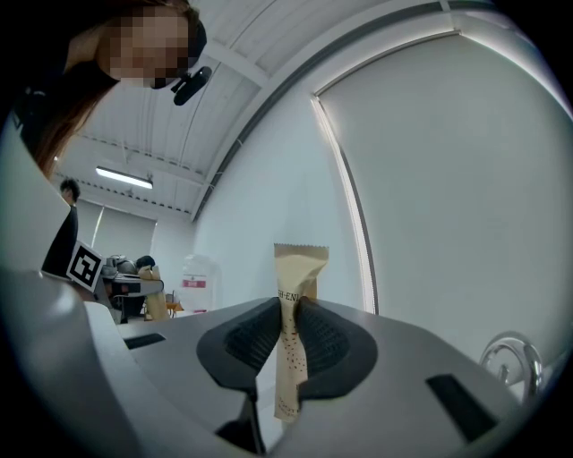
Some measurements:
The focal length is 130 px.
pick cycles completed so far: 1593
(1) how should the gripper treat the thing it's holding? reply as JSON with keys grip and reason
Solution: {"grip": "light, steady pressure", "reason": "the thin wrapper could crumple or tear if squeezed hard"}
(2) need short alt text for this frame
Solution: Gripper holding a slim tan packet indoors
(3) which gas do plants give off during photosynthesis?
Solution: Oxygen
(4) how far away is the tan printed paper packet near column 290, row 330 from the camera in this shot
Solution: It's roughly 9.8 cm from the lens.
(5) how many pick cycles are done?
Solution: 1593 cycles
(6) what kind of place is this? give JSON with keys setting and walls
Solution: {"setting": "indoor workspace", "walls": "white or pale grey"}
